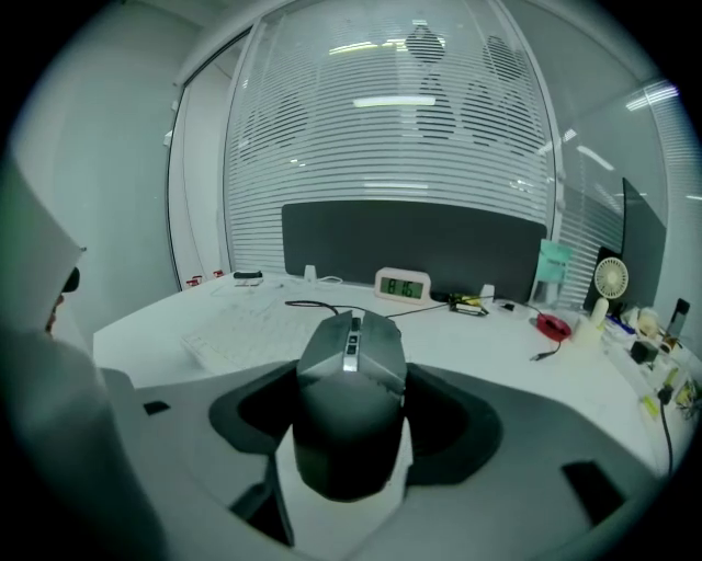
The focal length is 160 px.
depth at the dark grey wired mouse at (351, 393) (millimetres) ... 83
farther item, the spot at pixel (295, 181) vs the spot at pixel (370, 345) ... spot at pixel (295, 181)
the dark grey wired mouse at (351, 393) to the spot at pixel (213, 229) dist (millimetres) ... 2152
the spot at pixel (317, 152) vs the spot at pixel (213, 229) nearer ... spot at pixel (317, 152)
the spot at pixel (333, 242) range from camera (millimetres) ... 475
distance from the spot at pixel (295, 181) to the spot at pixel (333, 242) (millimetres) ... 276
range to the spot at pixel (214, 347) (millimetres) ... 221
